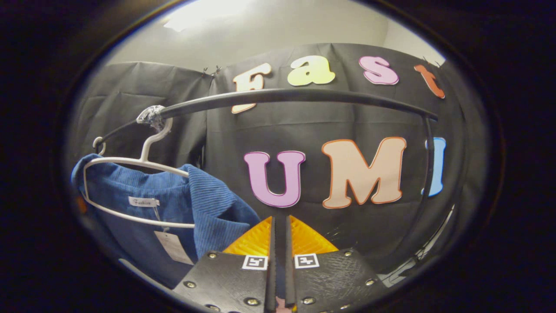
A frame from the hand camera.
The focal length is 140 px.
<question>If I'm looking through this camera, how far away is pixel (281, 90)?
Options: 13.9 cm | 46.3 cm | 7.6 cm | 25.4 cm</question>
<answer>13.9 cm</answer>
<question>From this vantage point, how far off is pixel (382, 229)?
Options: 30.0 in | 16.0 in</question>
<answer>16.0 in</answer>
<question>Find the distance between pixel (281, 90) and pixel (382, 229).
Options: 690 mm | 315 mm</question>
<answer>690 mm</answer>
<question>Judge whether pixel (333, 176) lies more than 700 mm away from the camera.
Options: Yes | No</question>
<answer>No</answer>
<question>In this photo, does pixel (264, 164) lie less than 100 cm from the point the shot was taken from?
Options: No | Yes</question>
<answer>Yes</answer>
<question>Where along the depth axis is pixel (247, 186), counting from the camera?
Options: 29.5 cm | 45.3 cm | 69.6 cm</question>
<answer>69.6 cm</answer>
